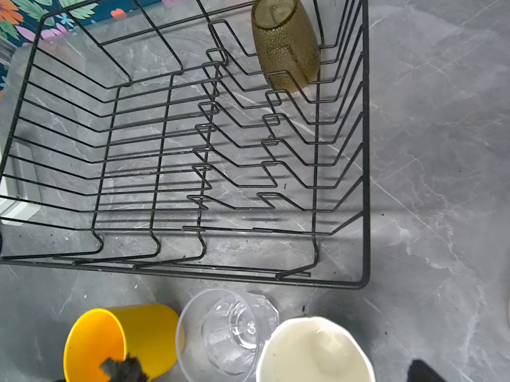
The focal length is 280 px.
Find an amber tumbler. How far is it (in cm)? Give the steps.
Position in the image: (284, 36)
Endpoints: (255, 48), (313, 29)
Size in pixels = √((313 - 255)² + (48 - 29)²) = 61 px
Physical size ≈ 6.4 cm
Depth = focal length × physical size / size in pixels = 280 × 6.4 / 61 = 29.4 cm
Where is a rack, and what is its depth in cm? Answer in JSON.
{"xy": [202, 175], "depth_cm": 38.8}
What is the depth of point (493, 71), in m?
0.299
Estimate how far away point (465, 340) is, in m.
0.259
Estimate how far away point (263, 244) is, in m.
0.342
